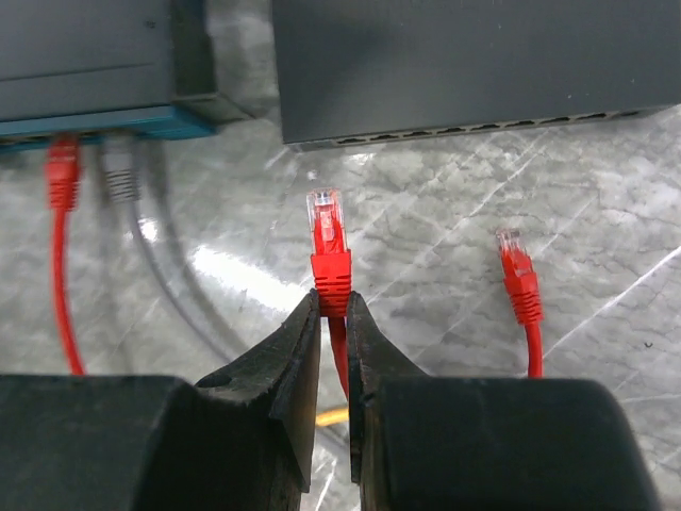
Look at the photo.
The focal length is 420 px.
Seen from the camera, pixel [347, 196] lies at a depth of 20 cm.
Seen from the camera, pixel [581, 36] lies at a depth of 16 cm.
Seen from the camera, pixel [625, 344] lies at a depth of 19 cm.
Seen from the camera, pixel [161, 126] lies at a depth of 18 cm.
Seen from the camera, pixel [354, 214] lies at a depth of 20 cm.
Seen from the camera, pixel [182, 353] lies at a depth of 22 cm.
